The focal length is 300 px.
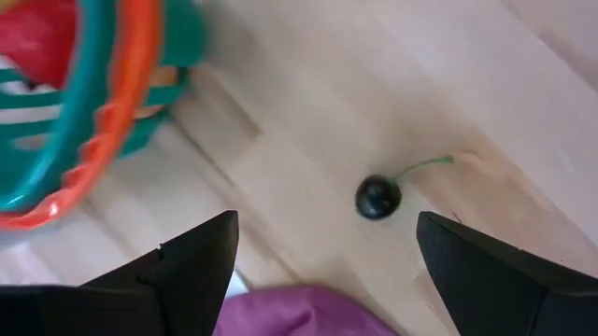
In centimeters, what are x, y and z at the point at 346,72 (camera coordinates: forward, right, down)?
(18.9, 2.8, -6.2)

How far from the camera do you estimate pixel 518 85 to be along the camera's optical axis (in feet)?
0.523

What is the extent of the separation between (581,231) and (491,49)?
4.33 inches

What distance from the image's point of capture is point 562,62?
151 millimetres

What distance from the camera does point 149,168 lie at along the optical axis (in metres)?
0.262

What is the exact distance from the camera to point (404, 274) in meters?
0.199

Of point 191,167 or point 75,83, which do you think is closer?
point 75,83

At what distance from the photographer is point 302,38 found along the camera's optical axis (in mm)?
195

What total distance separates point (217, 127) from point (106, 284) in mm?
183

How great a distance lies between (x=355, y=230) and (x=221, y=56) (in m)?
0.155

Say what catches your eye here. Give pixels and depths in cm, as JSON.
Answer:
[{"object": "green stem", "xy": [424, 165], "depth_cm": 18.3}]

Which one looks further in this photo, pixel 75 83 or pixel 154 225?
pixel 154 225

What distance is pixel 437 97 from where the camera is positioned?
0.570ft

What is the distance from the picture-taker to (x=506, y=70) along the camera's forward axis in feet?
0.524

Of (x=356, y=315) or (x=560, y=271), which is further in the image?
(x=356, y=315)

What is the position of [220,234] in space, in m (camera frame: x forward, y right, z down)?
(0.087, -0.023, 0.018)

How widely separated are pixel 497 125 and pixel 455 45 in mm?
50

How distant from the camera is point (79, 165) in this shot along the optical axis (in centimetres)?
14.7
